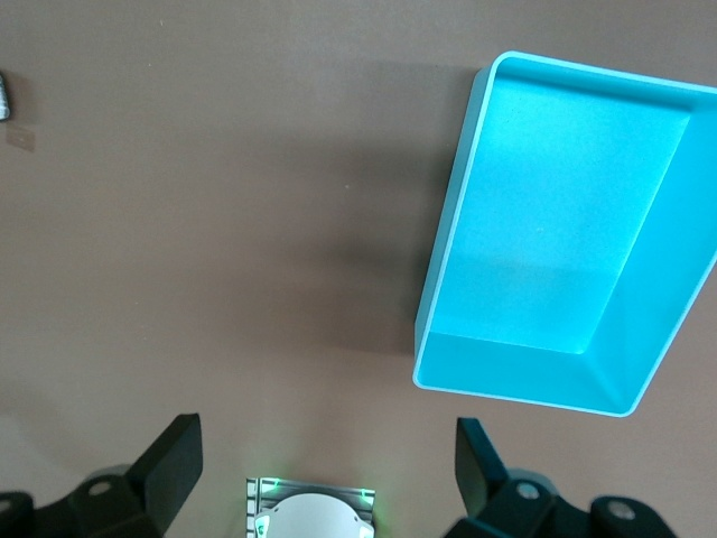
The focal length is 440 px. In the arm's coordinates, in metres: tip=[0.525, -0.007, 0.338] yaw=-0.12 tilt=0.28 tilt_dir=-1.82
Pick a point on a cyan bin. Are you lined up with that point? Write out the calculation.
Cyan bin: pixel (559, 225)
Where the gripper would land: (359, 207)
Error right in the image ≈ 0.222 m
Error up in the image ≈ -0.019 m
Image right, in the arm's axes = (cos(yaw), sin(yaw)) = (cos(-0.12), sin(-0.12)) = (0.993, -0.120)
Image up, in the arm's axes = (-sin(yaw), cos(yaw)) = (0.120, 0.993)
Move = error right × image right + error up × image up = 0.222 × (0.993, -0.120) + (-0.019) × (0.120, 0.993) = (0.218, -0.046) m
Goal = tip + move = (0.525, -0.007) + (0.218, -0.046) = (0.743, -0.053) m
Distance to move = √(0.218² + (-0.046)²) = 0.223 m
Lined up (within 0.02 m)? 0.223 ≥ 0.02, so no
